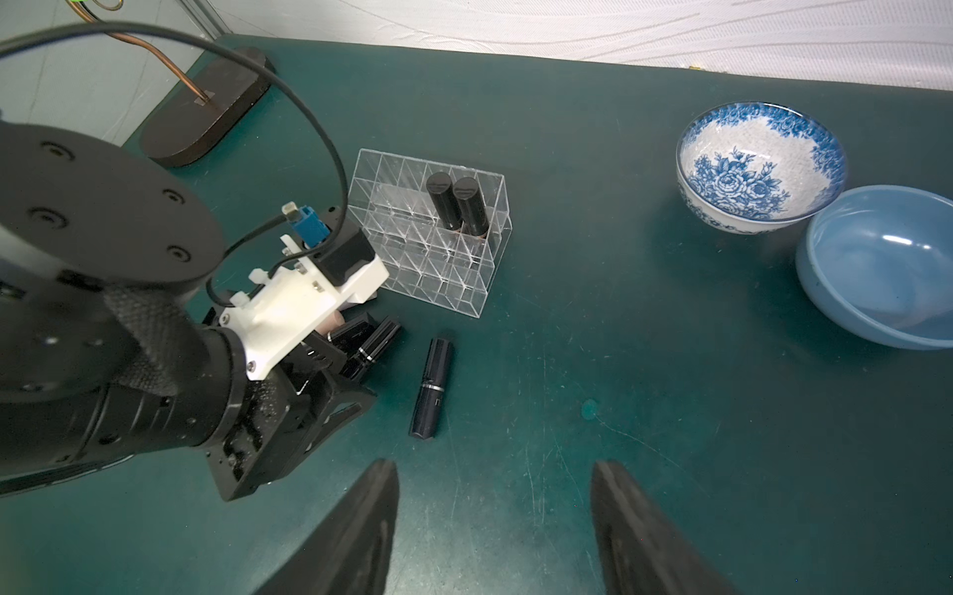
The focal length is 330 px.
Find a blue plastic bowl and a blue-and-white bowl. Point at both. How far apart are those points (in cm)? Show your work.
Blue plastic bowl: pixel (876, 267), depth: about 27.0 cm
Blue-and-white bowl: pixel (758, 165), depth: about 30.6 cm
Offset in the image plane: about 11.3 cm
Depth offset = 30.6 - 27.0 = 3.6 cm
Total distance = sqrt(offset in the image plane^2 + depth offset^2) = sqrt(11.3^2 + 3.6^2) = 11.9 cm
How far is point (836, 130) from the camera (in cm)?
33.2
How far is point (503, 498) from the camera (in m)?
0.254
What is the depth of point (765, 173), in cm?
30.3
